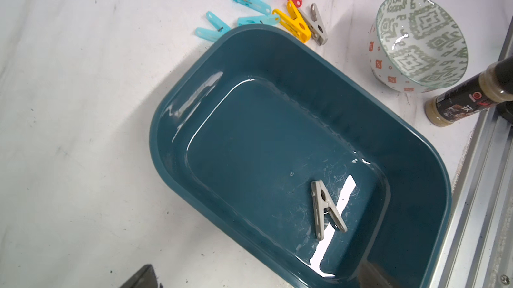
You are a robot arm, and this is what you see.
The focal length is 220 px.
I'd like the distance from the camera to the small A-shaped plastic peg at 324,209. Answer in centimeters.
22.5 cm
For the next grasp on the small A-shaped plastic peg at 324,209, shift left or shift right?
right
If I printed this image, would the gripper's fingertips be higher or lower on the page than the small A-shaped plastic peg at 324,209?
lower
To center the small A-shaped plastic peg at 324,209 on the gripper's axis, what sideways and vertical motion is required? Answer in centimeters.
right by 7.7 cm, down by 6.7 cm
